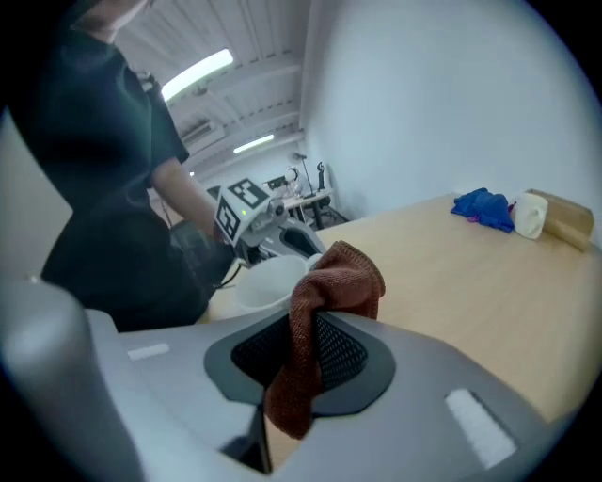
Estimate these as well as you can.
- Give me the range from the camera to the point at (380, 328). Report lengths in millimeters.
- Approximately 69 millimeters.
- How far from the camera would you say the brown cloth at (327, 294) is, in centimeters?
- Approximately 10.0 centimeters.
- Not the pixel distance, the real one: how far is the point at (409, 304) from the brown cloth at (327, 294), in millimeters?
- Approximately 160 millimeters.
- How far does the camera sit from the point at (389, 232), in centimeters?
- Approximately 34.7 centimeters.
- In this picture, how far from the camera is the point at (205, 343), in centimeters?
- Approximately 5.2 centimeters.
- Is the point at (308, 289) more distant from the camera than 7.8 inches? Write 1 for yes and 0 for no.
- 0
